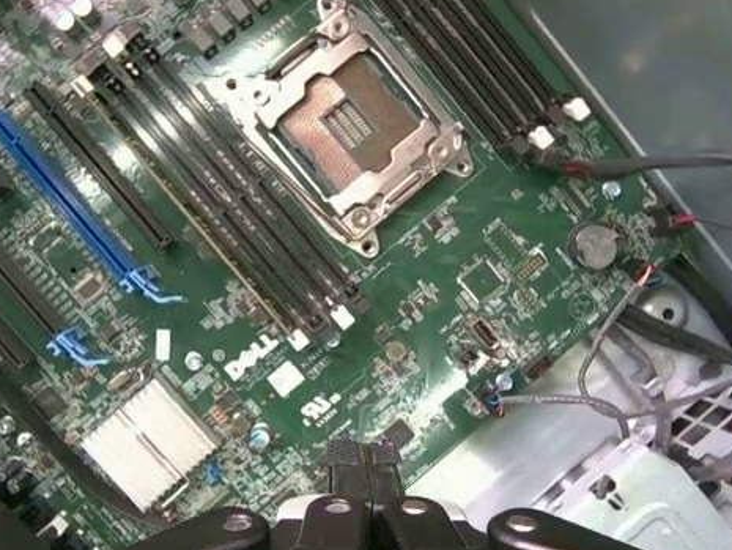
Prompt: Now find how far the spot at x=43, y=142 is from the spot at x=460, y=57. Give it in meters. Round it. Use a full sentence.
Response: The Euclidean distance from the spot at x=460, y=57 to the spot at x=43, y=142 measures 0.19 m.

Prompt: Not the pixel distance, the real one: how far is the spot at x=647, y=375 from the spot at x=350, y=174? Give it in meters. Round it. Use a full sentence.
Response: As the crow flies, the spot at x=647, y=375 to the spot at x=350, y=174 is 0.18 m.

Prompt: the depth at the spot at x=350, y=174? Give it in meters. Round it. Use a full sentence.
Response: The spot at x=350, y=174 has a depth from the camera of 0.28 m.

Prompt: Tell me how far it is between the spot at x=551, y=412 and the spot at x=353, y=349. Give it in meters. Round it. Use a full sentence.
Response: Between the spot at x=551, y=412 and the spot at x=353, y=349, the distance is 0.10 m.

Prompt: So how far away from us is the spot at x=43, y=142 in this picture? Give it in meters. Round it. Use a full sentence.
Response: The distance between the lens and the spot at x=43, y=142 is 0.26 m.

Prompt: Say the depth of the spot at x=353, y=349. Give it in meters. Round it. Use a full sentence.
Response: The spot at x=353, y=349 has a depth from the camera of 0.28 m.

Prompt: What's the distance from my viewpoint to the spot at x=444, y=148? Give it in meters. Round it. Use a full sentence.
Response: The depth of the spot at x=444, y=148 is 0.28 m.

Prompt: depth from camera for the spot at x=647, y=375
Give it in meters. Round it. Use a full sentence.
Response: The spot at x=647, y=375 has a depth from the camera of 0.31 m.

